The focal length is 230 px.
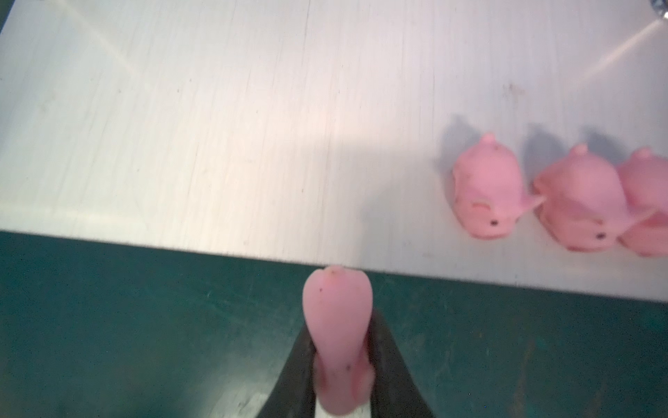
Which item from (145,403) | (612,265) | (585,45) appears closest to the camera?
(612,265)

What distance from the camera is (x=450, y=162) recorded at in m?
0.141

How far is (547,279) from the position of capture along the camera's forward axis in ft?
0.418

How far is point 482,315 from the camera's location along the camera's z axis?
183 mm

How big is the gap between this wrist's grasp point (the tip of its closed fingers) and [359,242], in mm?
49

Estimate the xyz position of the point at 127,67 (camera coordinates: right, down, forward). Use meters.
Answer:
(-0.146, -0.084, 0.163)

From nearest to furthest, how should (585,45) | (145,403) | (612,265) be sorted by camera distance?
(612,265)
(585,45)
(145,403)

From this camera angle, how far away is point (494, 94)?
0.487ft

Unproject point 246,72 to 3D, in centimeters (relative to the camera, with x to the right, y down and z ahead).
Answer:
(-6.0, -7.8, 15.9)

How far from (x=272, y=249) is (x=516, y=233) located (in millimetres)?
139

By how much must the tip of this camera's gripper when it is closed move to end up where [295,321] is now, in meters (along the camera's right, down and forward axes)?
(-0.030, 0.043, 0.093)

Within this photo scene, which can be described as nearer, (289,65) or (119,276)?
(289,65)

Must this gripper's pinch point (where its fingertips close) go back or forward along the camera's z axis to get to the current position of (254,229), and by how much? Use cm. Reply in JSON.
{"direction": "forward", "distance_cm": 4.4}

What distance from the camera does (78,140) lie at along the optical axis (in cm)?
15.3

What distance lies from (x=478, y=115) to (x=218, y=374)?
0.255m

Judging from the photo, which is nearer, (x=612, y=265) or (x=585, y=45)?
(x=612, y=265)

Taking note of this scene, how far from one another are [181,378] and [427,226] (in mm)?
214

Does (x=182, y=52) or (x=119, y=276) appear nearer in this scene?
(x=182, y=52)

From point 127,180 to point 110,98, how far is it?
0.059 metres

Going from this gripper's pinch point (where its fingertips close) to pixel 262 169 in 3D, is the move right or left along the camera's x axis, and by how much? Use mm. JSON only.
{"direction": "left", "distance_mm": 44}

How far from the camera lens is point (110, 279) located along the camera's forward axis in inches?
7.82

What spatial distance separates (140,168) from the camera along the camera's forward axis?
148 mm

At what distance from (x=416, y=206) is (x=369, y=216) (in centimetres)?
2.8

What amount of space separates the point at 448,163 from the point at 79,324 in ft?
1.008

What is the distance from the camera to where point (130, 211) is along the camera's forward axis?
143mm

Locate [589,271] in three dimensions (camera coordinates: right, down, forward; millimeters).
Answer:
(139, 39, 127)

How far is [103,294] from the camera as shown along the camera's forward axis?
197 mm
